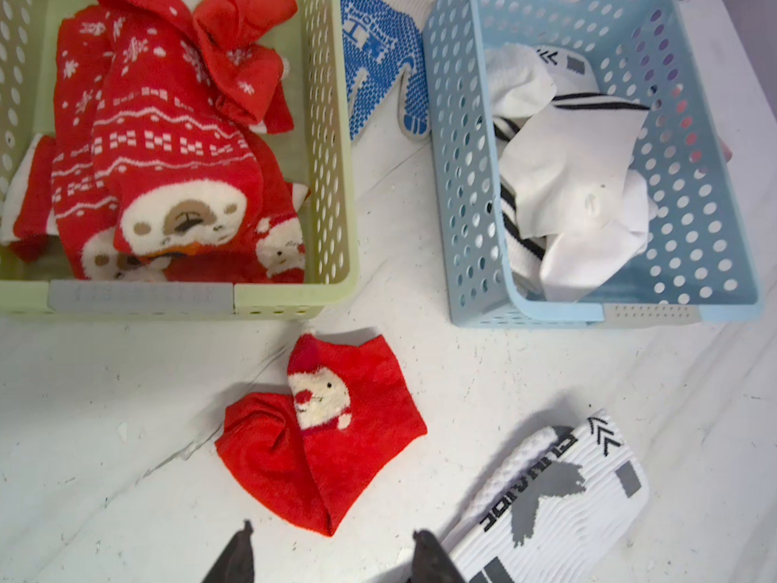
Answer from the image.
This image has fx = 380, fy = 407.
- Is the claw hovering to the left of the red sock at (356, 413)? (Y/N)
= Y
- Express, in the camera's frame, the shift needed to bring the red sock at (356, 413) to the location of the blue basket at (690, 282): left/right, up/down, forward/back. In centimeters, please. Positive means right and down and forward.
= [27.5, -8.8, 6.0]
